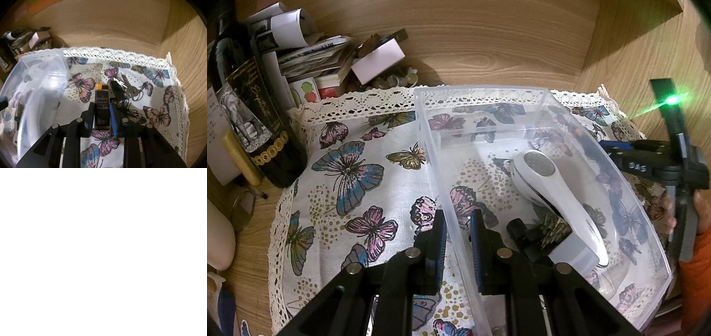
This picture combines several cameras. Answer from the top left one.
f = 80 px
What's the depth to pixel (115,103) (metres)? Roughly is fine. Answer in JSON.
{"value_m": 0.14}
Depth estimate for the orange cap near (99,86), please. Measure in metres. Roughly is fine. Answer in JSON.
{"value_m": 0.13}
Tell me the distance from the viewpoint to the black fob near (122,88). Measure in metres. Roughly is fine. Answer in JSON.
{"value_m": 0.16}
